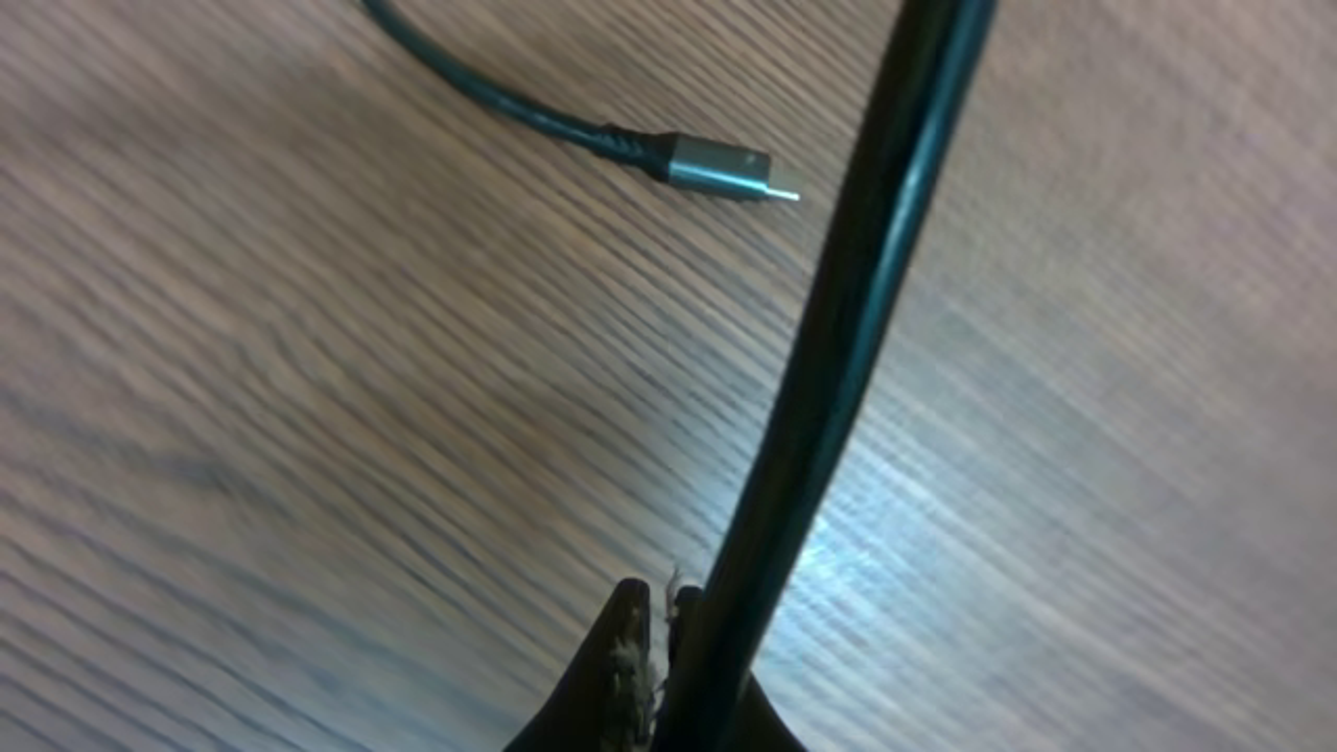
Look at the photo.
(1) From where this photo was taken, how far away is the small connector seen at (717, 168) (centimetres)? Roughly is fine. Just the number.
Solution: 15
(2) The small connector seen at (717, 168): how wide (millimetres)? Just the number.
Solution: 12
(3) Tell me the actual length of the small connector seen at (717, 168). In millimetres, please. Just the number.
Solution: 29
